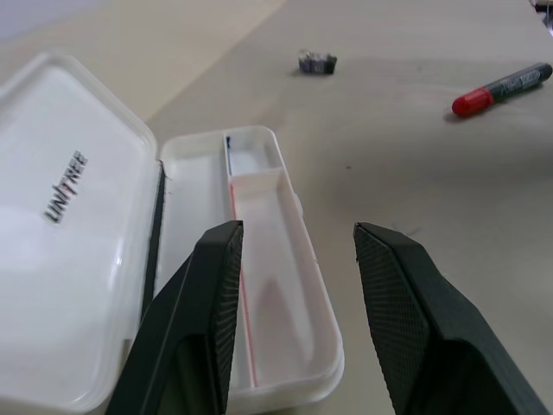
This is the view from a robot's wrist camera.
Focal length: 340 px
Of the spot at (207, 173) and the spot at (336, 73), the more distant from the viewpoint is the spot at (336, 73).
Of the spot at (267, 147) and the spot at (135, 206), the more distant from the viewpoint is the spot at (267, 147).
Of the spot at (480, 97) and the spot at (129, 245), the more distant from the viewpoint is the spot at (480, 97).
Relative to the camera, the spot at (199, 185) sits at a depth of 23 centimeters.
